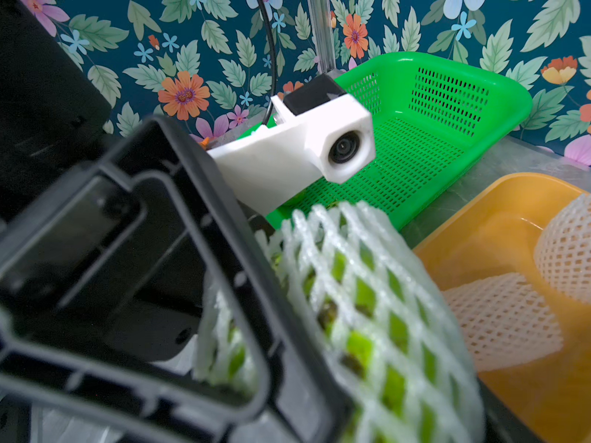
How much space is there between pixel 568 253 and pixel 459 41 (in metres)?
0.36

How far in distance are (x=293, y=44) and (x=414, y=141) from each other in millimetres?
426

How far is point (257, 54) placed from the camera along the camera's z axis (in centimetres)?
60.8

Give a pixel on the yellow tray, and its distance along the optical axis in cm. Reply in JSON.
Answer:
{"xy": [512, 383], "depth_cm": 21.0}

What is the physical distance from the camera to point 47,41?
0.12 meters

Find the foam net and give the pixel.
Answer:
[377, 287]

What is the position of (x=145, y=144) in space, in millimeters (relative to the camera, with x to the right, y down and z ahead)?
(-37, -18, 65)

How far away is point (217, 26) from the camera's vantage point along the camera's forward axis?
53.7cm

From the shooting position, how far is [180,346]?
10.7 centimetres

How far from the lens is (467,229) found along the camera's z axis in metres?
0.27

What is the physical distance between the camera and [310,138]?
108 millimetres

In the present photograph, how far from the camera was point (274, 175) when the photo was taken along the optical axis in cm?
11.1

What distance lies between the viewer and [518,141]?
375mm

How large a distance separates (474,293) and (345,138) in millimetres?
224

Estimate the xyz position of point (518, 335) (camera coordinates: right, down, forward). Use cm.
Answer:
(20.1, 9.6, 20.5)

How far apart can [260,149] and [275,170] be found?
1.2cm

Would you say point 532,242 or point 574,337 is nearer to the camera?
point 574,337

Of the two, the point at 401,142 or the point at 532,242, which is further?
the point at 401,142

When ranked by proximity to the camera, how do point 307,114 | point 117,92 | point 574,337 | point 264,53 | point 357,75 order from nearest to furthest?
point 307,114, point 574,337, point 357,75, point 117,92, point 264,53
